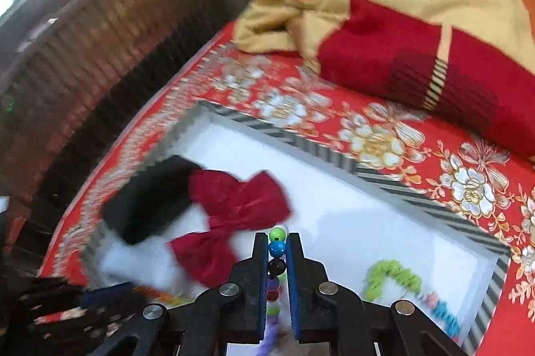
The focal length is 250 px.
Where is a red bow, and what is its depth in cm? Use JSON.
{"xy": [234, 205], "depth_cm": 19.8}
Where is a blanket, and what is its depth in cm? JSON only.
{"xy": [456, 25], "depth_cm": 18.0}
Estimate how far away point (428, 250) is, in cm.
16.0
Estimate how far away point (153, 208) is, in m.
0.197
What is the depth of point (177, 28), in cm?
42.5
